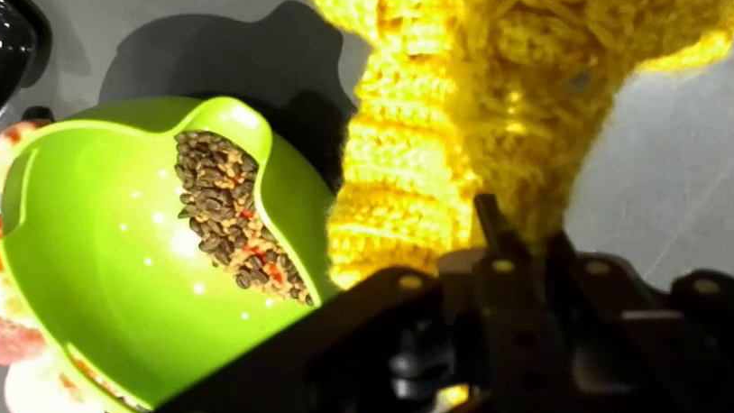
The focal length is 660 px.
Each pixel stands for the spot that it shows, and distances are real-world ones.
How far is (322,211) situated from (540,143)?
15.2 cm

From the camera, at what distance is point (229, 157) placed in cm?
35.2

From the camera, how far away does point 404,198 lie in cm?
18.8

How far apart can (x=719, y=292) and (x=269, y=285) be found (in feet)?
0.971

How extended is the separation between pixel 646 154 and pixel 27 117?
1.206 ft

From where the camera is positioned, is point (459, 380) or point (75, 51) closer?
point (459, 380)

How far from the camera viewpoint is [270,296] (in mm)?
394

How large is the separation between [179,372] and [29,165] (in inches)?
5.67

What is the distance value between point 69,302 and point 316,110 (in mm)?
180

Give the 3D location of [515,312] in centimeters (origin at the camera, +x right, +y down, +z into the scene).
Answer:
(2.4, 1.7, 10.5)

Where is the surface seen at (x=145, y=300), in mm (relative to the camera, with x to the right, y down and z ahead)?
(-131, 56, 404)

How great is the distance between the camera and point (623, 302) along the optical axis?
0.375ft

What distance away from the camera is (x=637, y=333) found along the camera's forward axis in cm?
9.9

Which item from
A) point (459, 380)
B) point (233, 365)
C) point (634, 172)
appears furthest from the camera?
point (634, 172)

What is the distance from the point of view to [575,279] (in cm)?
12.4

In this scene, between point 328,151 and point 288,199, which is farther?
point 328,151

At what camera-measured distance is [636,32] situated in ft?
0.493

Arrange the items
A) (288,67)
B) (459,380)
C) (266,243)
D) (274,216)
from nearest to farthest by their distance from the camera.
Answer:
1. (459,380)
2. (274,216)
3. (288,67)
4. (266,243)

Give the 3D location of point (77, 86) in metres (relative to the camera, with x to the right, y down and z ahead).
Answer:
(-0.170, -0.071, 0.395)

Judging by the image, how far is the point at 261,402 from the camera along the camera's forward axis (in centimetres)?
9.2

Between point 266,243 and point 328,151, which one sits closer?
point 328,151

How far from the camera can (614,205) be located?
0.984ft

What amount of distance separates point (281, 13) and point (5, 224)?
181mm
